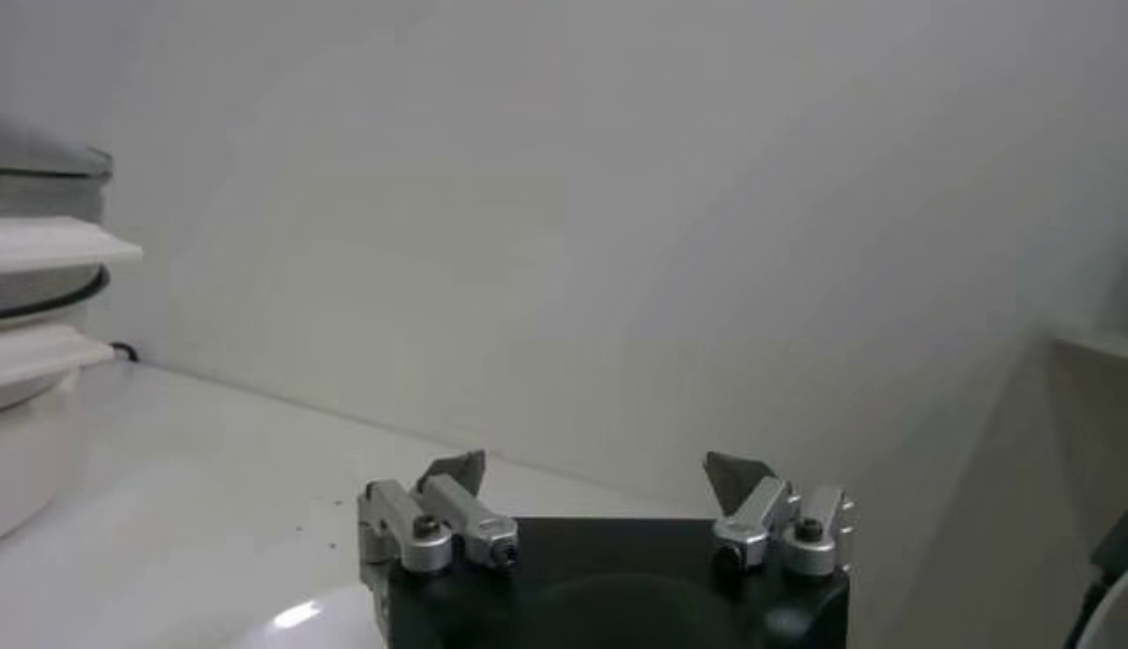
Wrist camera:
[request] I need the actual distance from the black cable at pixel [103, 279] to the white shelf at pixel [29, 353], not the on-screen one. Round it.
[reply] 4 inches
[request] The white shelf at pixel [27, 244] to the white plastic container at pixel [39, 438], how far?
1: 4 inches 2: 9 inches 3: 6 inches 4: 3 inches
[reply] 3
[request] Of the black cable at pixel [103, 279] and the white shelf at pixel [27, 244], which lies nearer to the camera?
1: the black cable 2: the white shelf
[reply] 2
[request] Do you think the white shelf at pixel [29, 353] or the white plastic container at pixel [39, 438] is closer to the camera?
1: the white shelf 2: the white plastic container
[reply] 1
